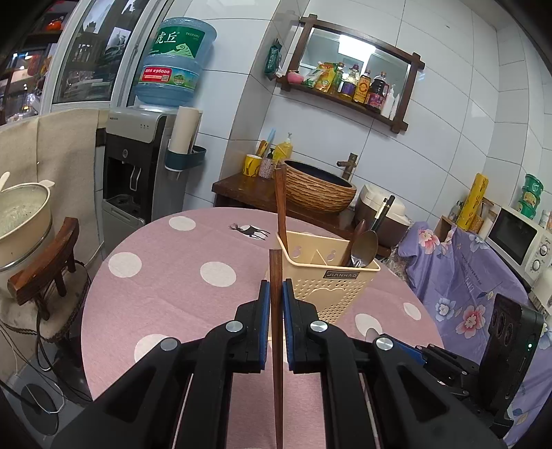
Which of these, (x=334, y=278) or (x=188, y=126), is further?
(x=188, y=126)

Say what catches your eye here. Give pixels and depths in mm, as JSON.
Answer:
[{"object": "pink polka-dot tabletop", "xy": [179, 276], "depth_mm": 345}, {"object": "dark wooden chopstick", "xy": [276, 311], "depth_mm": 112}, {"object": "beige perforated plastic utensil holder", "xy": [327, 287], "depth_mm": 251}]

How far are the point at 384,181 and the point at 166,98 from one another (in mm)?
1182

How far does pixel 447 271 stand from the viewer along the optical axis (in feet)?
2.460

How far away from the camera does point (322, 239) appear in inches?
11.68

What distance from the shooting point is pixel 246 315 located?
0.292ft

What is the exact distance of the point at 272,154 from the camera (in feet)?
3.499

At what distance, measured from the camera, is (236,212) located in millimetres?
644

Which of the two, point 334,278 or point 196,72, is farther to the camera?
point 196,72

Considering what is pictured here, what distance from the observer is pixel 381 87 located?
809 millimetres

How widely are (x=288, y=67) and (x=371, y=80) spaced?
0.468m

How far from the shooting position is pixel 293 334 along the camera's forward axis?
0.076 m

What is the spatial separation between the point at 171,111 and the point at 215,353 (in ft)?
2.702

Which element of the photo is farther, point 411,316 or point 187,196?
point 187,196

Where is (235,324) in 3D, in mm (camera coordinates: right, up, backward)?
(-16, -37, -78)

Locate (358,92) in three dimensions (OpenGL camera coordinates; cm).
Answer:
(42.5, 72.3, -86.7)

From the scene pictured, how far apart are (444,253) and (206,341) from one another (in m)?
1.042

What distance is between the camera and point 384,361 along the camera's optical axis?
0.182ft
